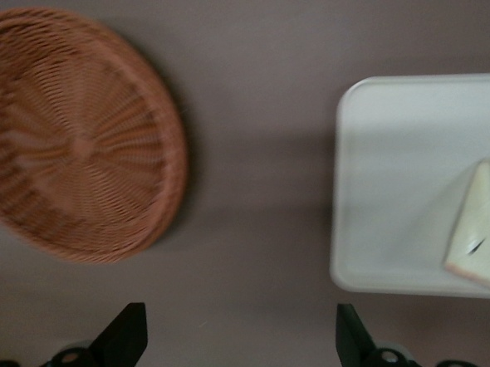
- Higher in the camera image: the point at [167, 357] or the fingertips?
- In the camera image, the fingertips appear higher than the point at [167, 357].
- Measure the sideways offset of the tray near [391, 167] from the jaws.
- That's 15.8cm right.
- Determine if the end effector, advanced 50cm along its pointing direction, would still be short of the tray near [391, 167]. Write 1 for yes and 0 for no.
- 0
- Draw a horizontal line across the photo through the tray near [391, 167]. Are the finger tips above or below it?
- In the photo, the finger tips are below the tray near [391, 167].
